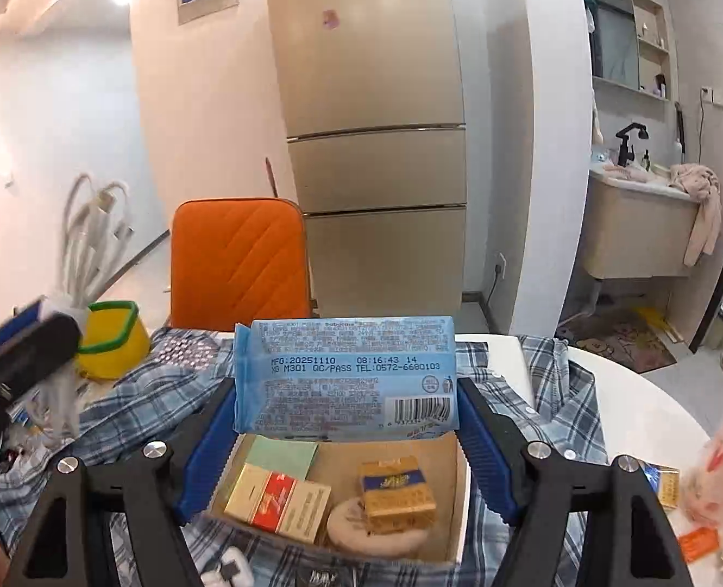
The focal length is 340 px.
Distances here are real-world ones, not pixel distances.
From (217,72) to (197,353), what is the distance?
136.6cm

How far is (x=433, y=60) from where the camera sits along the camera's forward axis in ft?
2.395

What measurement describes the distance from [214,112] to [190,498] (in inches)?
64.00

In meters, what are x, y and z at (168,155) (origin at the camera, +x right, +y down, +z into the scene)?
(-0.972, -0.705, 1.377)

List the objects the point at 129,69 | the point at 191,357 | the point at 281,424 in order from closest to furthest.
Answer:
the point at 281,424 → the point at 191,357 → the point at 129,69

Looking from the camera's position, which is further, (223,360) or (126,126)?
(126,126)

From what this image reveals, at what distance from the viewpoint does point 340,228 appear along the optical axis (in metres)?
1.022

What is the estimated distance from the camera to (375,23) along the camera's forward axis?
0.681m

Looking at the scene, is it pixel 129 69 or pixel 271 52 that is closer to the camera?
pixel 271 52

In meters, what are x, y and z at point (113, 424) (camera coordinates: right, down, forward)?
(-0.295, 0.158, 0.296)

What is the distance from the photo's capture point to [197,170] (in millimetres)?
1424

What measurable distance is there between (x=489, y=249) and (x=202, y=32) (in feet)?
5.629

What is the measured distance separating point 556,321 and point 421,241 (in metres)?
0.739

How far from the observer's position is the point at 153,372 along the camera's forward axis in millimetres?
383

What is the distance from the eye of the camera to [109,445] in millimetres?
273

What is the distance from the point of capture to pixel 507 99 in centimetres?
102.3

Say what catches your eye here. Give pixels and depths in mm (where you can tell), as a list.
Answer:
- orange chair [240,258]: 553 mm
- wipes pack [345,372]: 101 mm
- pinkish towel [701,198]
- bathroom vanity [636,231]
- box [460,491]: 245 mm

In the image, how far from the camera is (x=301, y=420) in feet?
0.320
